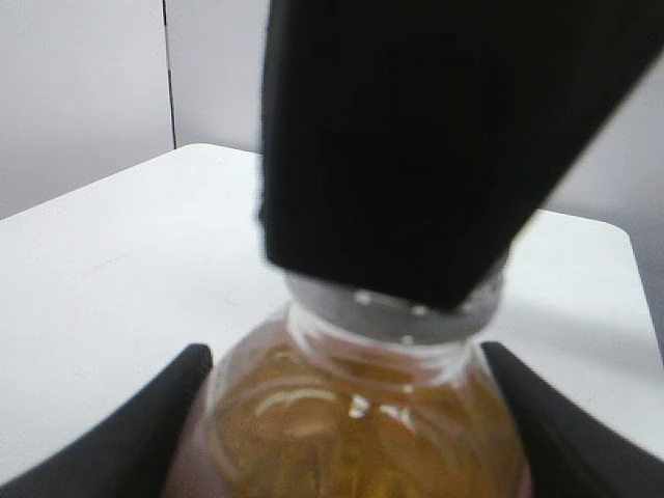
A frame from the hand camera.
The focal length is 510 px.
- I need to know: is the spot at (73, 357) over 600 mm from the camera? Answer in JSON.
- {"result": false}
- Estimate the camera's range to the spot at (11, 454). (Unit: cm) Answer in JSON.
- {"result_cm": 22.2}
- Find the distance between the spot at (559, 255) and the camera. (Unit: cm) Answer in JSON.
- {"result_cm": 43.1}
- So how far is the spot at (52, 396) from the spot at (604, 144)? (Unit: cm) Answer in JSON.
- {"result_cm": 49.1}
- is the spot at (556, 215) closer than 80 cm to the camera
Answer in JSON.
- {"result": true}
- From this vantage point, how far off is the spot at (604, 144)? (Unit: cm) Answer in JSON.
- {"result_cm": 49.1}
